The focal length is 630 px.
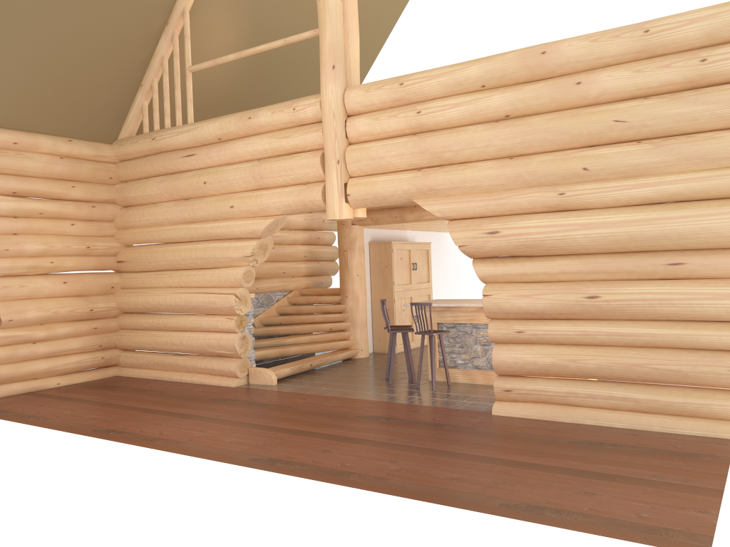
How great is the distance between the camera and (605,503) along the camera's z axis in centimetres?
490

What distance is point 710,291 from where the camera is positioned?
6576mm

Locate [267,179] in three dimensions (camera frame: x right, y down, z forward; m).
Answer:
(-1.53, -1.47, 9.92)

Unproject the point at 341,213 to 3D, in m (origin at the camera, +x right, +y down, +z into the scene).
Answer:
(-0.33, -0.86, 9.08)

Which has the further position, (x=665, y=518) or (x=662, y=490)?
(x=662, y=490)

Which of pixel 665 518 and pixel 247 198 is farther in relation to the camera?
pixel 247 198

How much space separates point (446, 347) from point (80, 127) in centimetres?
755

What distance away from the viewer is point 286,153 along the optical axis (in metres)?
9.86

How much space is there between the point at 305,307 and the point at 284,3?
20.2 ft

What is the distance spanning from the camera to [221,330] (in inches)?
416

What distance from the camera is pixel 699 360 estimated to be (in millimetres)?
6644

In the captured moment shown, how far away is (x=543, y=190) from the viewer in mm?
7560

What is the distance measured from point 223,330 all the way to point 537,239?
5.50m

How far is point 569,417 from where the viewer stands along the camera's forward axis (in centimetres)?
734

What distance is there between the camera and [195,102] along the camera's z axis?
12.8 metres

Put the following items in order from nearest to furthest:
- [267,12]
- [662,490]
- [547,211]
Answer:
1. [662,490]
2. [547,211]
3. [267,12]

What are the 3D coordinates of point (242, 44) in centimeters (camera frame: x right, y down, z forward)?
(-245, -459, 1266)

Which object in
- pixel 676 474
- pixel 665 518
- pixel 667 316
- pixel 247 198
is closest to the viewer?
pixel 665 518

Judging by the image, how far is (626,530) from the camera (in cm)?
440

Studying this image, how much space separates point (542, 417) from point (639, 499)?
2569 mm

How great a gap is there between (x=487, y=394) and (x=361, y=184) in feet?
11.5

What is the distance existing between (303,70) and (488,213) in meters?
7.99

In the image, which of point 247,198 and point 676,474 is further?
point 247,198
